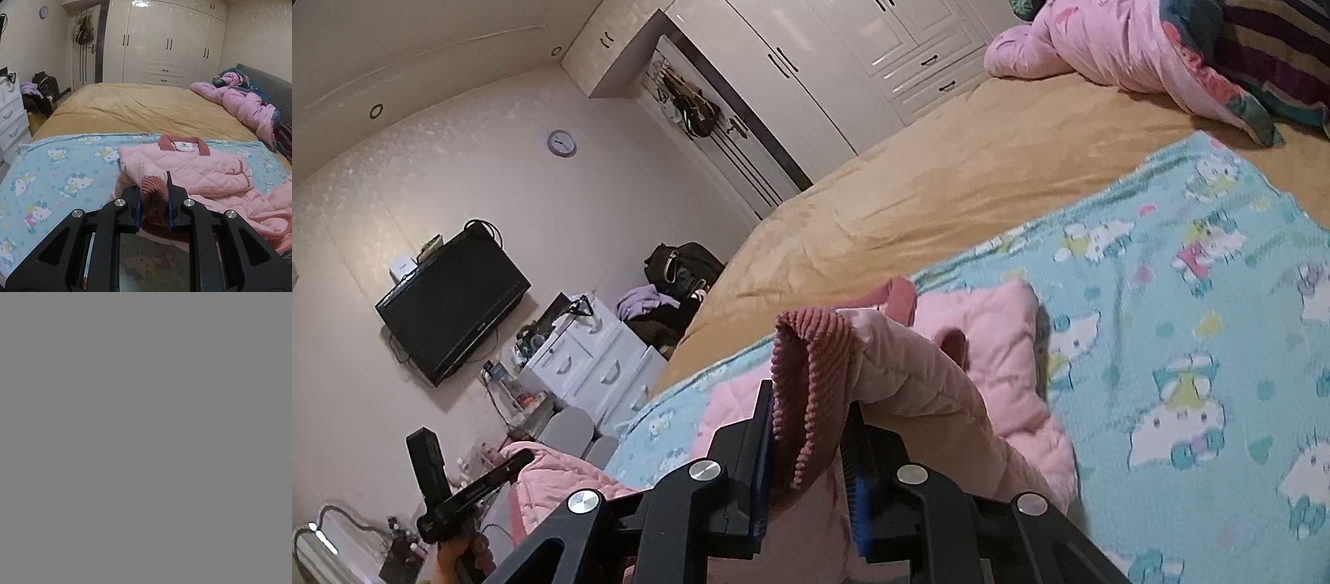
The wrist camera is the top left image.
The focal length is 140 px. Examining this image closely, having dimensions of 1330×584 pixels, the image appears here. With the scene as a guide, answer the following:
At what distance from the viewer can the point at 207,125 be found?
86.1 centimetres

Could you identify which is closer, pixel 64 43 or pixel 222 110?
pixel 222 110

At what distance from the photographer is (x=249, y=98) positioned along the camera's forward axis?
893mm

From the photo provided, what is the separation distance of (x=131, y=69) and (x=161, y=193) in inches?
104.08

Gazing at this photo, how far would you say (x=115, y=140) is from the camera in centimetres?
61.2

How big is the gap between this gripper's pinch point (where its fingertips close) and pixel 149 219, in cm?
4.2

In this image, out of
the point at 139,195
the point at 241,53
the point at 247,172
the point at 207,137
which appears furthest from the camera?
the point at 241,53

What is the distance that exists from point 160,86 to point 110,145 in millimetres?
1297

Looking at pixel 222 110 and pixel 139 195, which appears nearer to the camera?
pixel 139 195

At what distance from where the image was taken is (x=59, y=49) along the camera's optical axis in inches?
74.47

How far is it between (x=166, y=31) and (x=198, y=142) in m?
2.42

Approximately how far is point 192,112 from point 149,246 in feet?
3.21

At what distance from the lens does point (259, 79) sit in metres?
1.24

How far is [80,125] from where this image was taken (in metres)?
0.69

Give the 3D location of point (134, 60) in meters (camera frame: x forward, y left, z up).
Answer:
(2.185, 0.232, 1.550)

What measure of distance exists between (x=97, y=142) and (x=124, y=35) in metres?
2.31

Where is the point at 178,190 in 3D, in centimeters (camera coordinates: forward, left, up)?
(9.1, -2.2, -3.2)

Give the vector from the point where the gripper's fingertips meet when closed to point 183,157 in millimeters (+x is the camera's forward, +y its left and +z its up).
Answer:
(328, -121, -8)

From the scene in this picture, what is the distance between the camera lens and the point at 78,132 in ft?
2.09

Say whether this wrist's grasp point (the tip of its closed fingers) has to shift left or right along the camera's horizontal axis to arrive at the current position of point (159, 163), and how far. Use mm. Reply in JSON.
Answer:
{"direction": "right", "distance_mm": 37}

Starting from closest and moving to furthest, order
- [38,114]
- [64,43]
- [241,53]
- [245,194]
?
[245,194], [38,114], [241,53], [64,43]

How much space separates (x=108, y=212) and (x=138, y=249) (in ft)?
0.93

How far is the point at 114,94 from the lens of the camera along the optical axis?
46.80 inches

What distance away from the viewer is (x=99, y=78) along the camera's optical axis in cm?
235.9

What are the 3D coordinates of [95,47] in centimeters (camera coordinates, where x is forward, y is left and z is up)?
(202.0, 99.0, 185.6)

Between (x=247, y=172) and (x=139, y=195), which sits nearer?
(x=139, y=195)

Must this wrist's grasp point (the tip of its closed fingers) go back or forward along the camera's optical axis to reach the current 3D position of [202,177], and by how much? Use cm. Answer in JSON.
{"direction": "forward", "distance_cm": 25.9}
